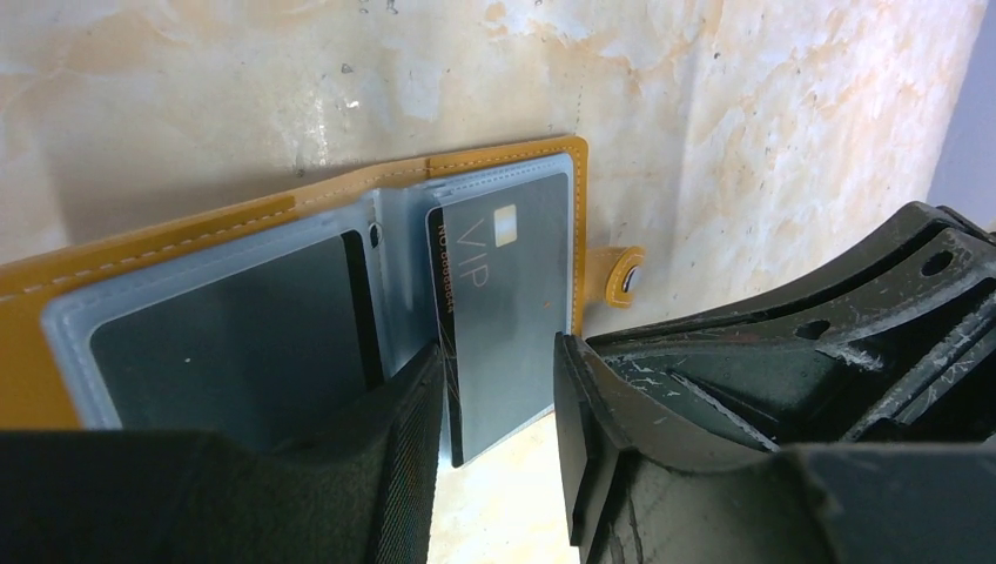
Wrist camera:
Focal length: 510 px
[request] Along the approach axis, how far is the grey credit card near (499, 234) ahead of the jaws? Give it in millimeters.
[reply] 24 millimeters
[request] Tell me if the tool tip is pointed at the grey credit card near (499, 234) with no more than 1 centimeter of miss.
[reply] No
